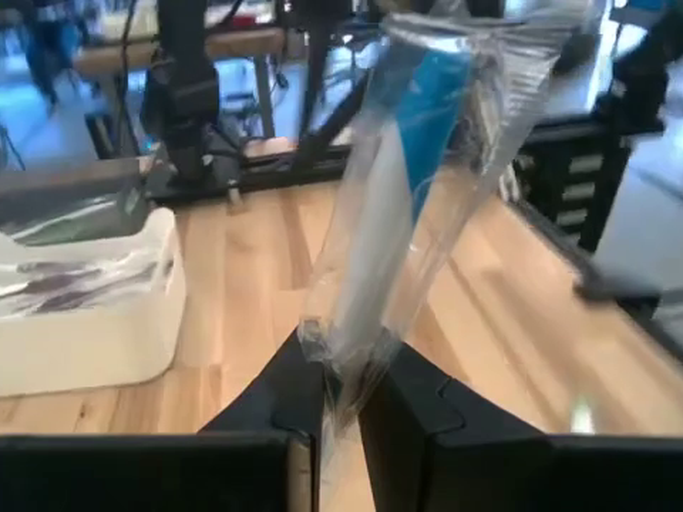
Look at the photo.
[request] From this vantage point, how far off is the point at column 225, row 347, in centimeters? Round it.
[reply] 37 cm.
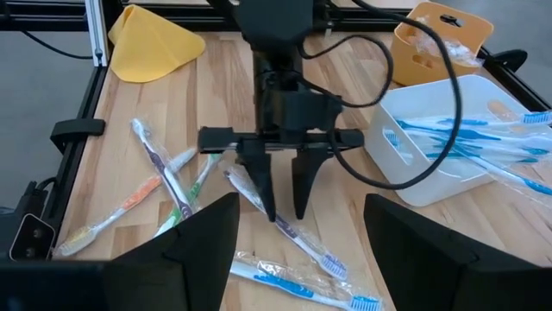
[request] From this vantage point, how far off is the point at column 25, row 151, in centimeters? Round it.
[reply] 136 cm.
